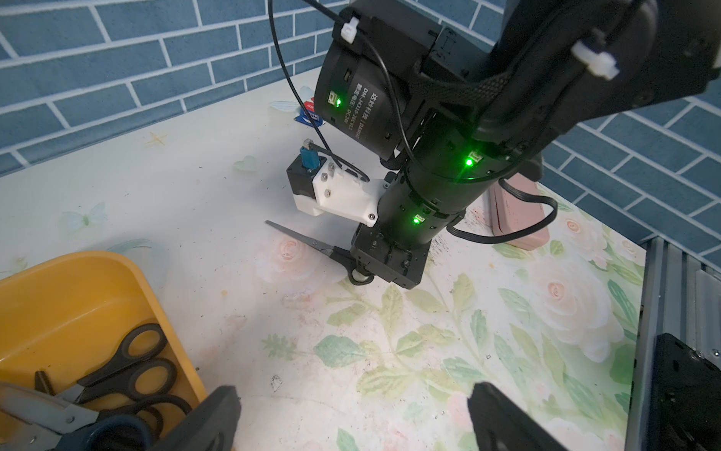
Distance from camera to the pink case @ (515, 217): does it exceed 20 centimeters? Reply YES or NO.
YES
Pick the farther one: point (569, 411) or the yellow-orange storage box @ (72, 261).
Point (569, 411) is further away.
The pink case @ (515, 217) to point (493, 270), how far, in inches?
Best guess: 3.2 inches.
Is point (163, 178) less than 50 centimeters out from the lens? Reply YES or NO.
YES
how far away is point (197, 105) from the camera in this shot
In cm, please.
Estimated at 45.3 centimeters.
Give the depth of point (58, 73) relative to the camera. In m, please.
I'd estimate 0.314 meters.
